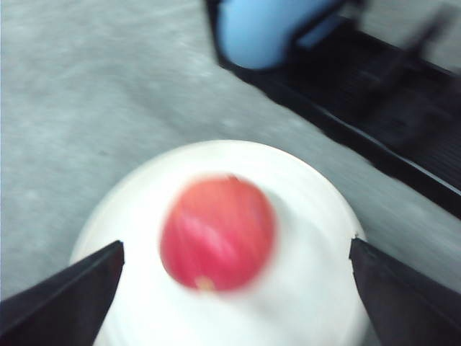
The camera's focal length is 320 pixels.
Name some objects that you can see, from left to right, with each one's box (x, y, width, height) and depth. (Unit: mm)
- white plate: [72, 141, 295, 205], 218 mm
- red apple: [160, 176, 115, 114], 187 mm
- black dish rack: [205, 0, 256, 218], 276 mm
- blue cup: [217, 0, 122, 69], 239 mm

